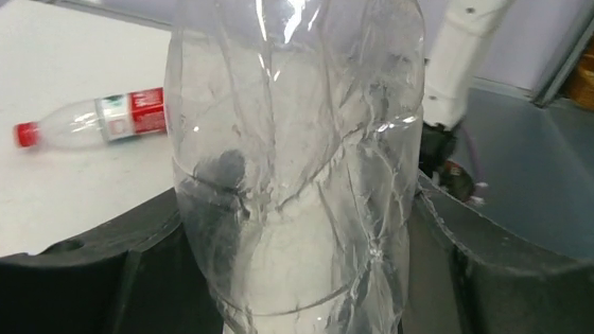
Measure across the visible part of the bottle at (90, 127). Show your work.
Actual size ≈ 6.1 cm
Edges: (86, 101), (94, 145)
Size in pixels = √((94 - 86)² + (145 - 101)²) = 45 px
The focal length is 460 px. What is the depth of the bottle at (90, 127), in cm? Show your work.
Distance = focal length × actual size / size in pixels = 460 × 6.1 / 45 = 62.4 cm
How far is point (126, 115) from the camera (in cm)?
62.8
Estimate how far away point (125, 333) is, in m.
0.063
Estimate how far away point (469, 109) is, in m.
0.839
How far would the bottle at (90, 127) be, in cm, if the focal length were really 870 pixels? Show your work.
Distance = focal length × actual size / size in pixels = 870 × 6.1 / 45 = 117.9 cm
